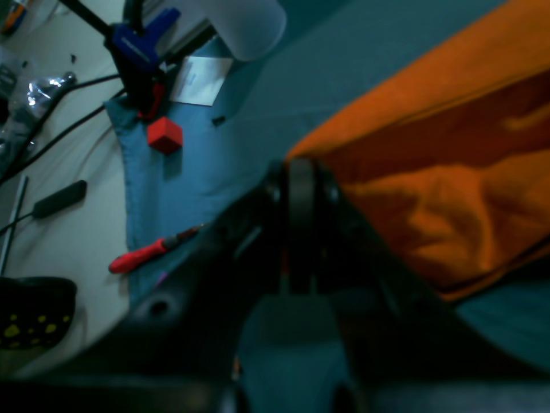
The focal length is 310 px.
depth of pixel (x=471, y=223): 15.2 cm
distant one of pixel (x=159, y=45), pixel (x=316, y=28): pixel (x=159, y=45)
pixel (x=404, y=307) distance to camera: 6.2 cm
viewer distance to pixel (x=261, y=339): 26.2 cm
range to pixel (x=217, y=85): 40.2 cm
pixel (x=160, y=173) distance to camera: 40.7 cm
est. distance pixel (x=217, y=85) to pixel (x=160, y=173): 13.3 cm
